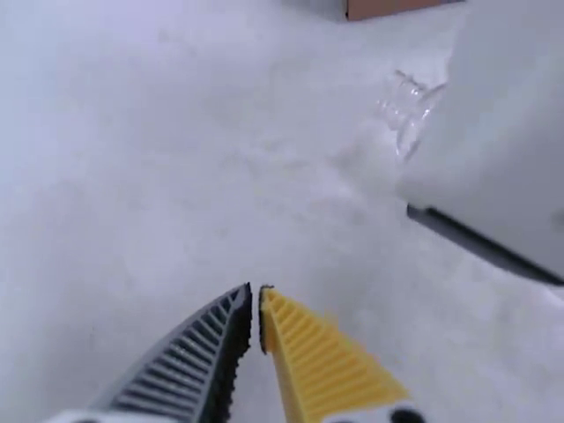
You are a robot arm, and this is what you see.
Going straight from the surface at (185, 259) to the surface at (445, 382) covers eleven centimetres.
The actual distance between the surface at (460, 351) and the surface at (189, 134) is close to fourteen centimetres.
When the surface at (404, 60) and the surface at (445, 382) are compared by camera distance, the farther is the surface at (404, 60).
